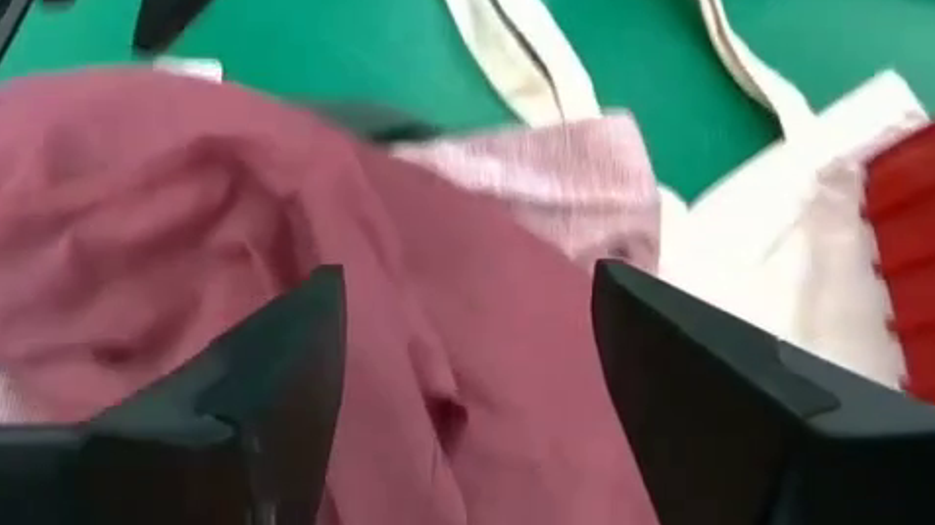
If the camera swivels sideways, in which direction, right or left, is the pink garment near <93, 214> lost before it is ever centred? right
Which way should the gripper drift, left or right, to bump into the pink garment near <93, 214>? left
